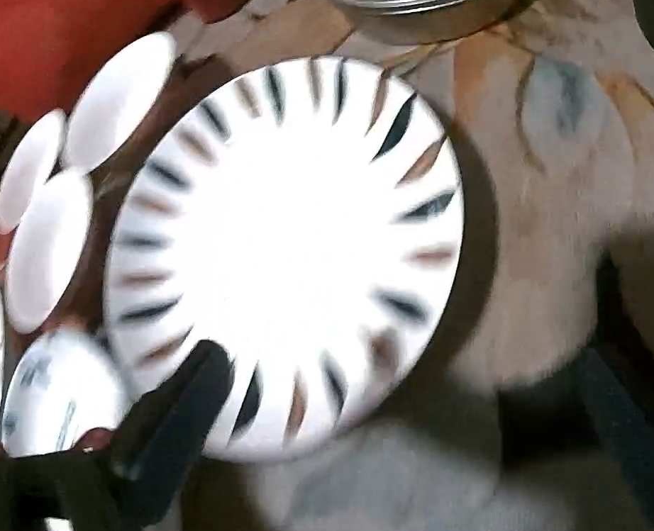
Input: Is pixel 296,347 at less than 40 cm from the camera?
Output: yes
Input: Does pixel 166,462 appear deeper in the image than pixel 145,6?
Output: no
Input: What's the range from the camera to pixel 584,332?
Output: ~15.1 cm
Input: Less than 10 cm between the lens and pixel 377,354?
Output: no
Input: How far is it from pixel 393,157 over to pixel 296,347?
Output: ~10.0 cm
Input: What is the depth value of pixel 393,157?
Output: ~19.7 cm
Input: How far apart, point to point, are pixel 166,462 and pixel 150,452?
Output: ~0.7 cm
